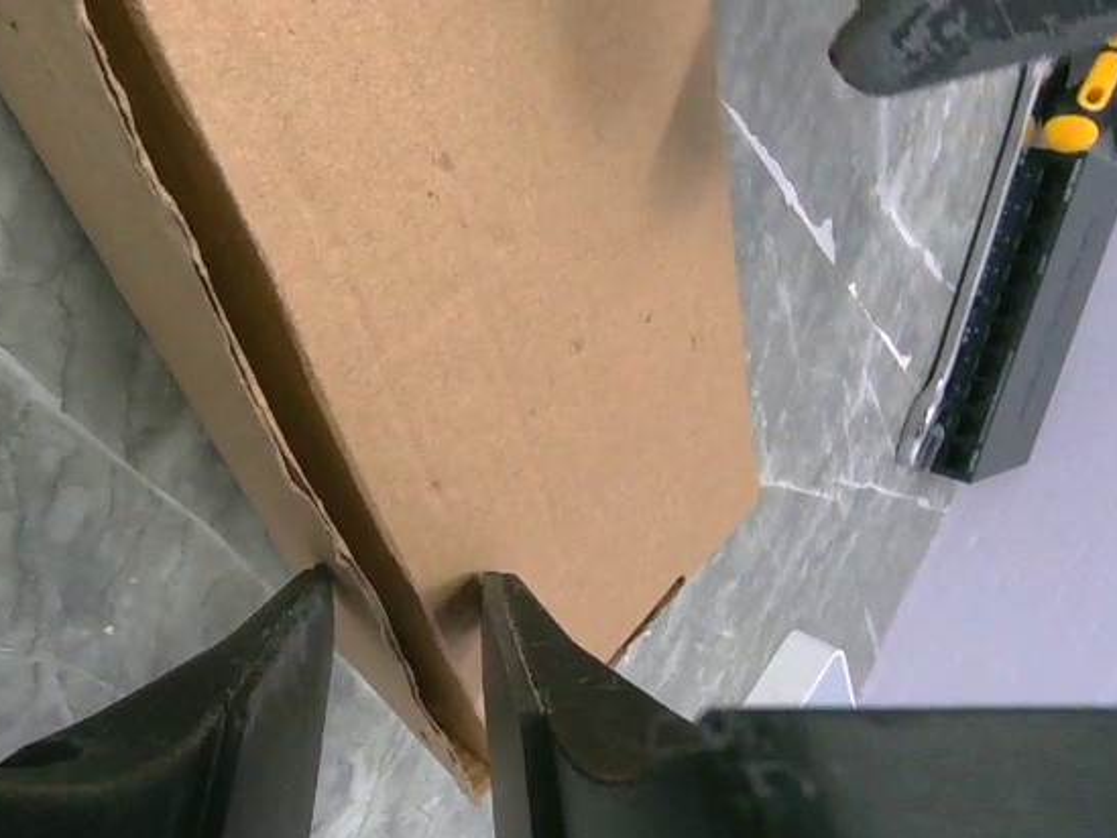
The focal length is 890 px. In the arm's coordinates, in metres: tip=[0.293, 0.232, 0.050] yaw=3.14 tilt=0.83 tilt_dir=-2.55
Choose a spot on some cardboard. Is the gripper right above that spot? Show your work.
Cardboard: pixel (397, 194)
Where the gripper would land: (407, 594)
Gap right in the image ≈ -0.006 m
Gap up in the image ≈ 0.066 m
Image right, in the arm's axes = (cos(yaw), sin(yaw)) = (cos(3.14), sin(3.14)) = (-1.000, 0.002)
Image up, in the arm's axes = (-sin(yaw), cos(yaw)) = (-0.002, -1.000)
Move = gap right · image right + gap up · image up = -0.006 · (-1.000, 0.002) + 0.066 · (-0.002, -1.000) = (0.006, -0.066) m
Target = tip + move = (0.293, 0.232) + (0.006, -0.066) = (0.299, 0.166) m
Distance to move = √(0.006² + (-0.066)²) = 0.066 m
Lined up (within 0.02 m)? 0.066 ≥ 0.02, so no
